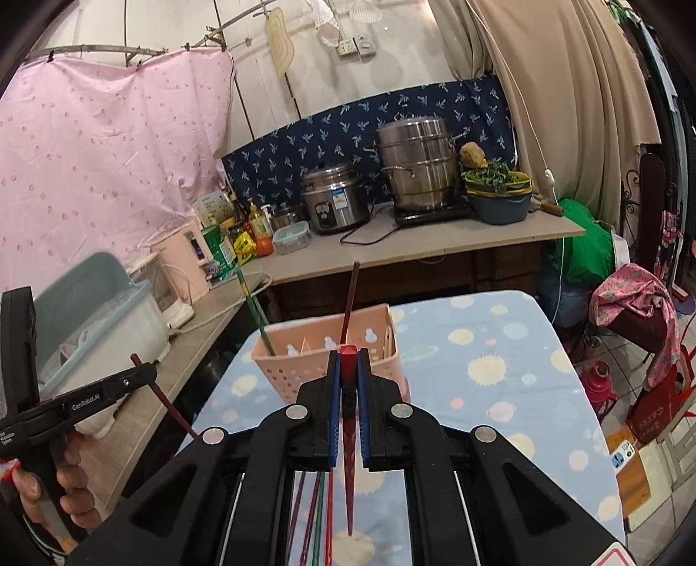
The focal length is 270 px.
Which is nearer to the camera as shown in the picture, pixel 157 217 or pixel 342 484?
pixel 342 484

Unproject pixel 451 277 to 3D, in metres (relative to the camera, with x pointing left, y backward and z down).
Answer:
(-0.344, -0.869, -0.051)

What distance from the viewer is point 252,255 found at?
108.9 cm

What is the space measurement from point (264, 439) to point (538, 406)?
1.218 ft

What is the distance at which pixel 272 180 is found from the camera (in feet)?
4.16

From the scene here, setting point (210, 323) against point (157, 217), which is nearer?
point (210, 323)

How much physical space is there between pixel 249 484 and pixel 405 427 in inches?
1.81

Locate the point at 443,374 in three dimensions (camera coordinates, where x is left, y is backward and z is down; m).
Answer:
(-0.147, -0.391, 0.128)

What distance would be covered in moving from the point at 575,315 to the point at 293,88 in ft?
5.54

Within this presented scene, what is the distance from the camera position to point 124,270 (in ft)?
1.73

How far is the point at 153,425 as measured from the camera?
36.1 cm

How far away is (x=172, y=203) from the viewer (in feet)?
2.99

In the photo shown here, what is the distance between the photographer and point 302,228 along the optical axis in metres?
1.02

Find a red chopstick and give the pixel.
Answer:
(349, 457)

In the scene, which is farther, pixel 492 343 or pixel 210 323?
pixel 210 323

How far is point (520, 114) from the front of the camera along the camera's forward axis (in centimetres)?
76.8

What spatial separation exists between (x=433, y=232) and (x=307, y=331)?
1.986 feet

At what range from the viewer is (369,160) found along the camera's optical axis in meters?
1.14
